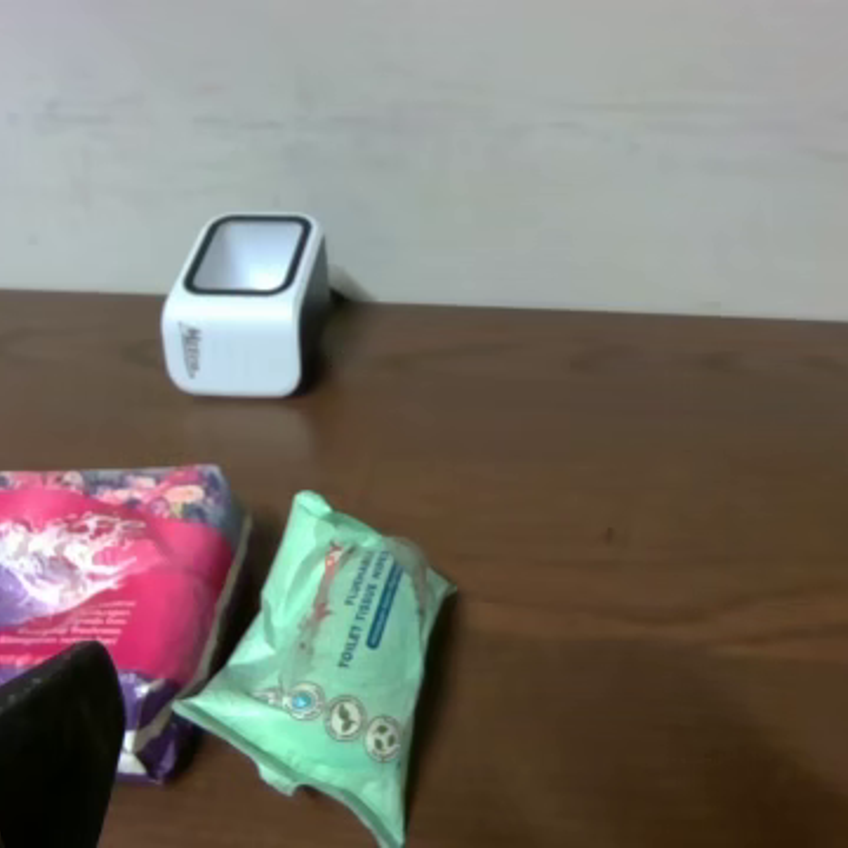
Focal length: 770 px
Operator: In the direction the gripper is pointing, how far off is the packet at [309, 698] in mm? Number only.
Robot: 112
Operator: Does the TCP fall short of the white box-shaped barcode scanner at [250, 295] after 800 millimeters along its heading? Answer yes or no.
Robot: No
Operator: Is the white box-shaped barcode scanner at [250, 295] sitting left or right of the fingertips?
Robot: left
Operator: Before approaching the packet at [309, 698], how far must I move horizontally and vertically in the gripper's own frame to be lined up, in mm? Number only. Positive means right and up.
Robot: -57, -110
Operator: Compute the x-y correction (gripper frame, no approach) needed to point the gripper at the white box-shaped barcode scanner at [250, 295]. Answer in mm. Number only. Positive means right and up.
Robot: -147, -52
